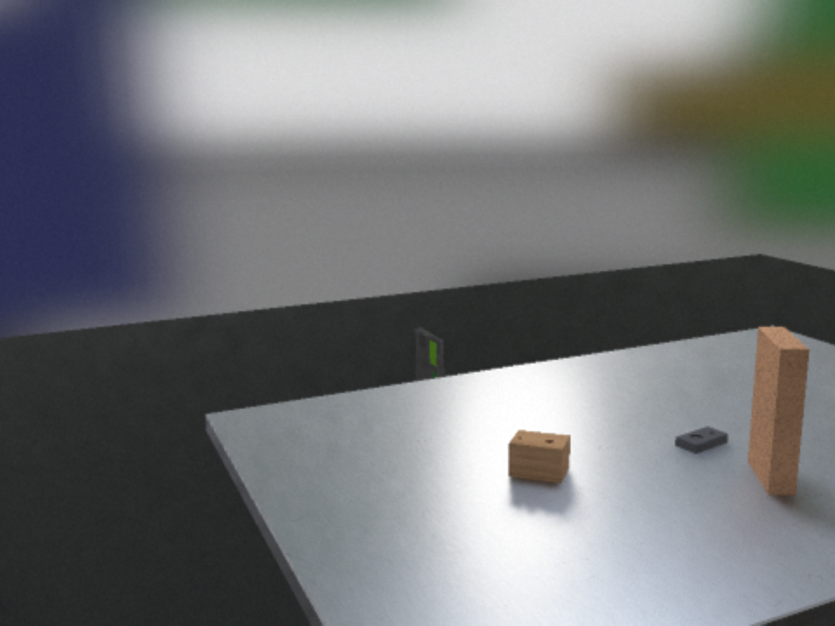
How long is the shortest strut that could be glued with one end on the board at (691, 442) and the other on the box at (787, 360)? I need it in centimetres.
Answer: 6
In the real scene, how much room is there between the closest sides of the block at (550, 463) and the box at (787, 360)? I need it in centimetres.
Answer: 23
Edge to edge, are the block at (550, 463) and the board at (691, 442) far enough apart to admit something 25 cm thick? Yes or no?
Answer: No.
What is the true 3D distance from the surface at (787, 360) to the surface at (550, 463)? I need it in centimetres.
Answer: 30
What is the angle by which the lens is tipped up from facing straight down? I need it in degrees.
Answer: 76
